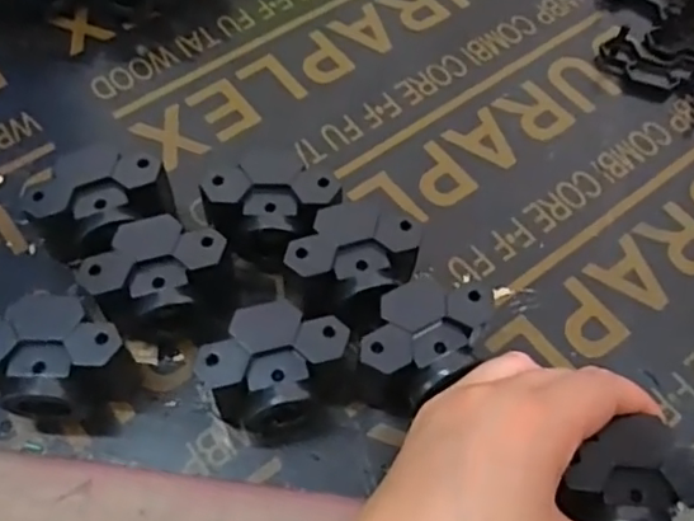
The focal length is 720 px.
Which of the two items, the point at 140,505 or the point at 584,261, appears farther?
the point at 584,261

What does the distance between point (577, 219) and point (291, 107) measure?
6.11 inches

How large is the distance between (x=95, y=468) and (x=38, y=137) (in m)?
0.177

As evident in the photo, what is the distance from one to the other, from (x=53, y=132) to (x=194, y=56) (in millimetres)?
86

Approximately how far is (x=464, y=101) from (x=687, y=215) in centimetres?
12.4

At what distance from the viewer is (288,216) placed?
305mm

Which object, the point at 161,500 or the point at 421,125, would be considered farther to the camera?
the point at 421,125

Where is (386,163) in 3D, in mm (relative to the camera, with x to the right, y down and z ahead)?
(20, -49, 364)

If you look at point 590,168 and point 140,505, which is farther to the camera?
point 590,168

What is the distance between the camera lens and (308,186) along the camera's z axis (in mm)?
307

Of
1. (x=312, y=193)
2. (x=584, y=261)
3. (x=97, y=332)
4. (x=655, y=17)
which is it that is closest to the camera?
(x=97, y=332)

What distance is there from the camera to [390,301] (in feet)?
0.919

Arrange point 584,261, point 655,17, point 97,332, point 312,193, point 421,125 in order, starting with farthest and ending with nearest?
point 655,17
point 421,125
point 584,261
point 312,193
point 97,332

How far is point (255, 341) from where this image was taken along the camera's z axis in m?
0.270

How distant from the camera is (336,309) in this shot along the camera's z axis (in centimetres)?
29.0

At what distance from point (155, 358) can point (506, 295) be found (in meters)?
0.158

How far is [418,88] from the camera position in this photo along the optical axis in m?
0.389

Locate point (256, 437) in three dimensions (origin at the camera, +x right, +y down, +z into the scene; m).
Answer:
(-0.037, 0.072, 0.295)

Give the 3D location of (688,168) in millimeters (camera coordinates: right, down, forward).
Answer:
(173, -47, 370)

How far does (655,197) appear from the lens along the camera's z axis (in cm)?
36.0

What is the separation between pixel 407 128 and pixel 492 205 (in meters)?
0.061

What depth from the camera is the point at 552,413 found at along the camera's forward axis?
0.775ft

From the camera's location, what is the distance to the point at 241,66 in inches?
15.41
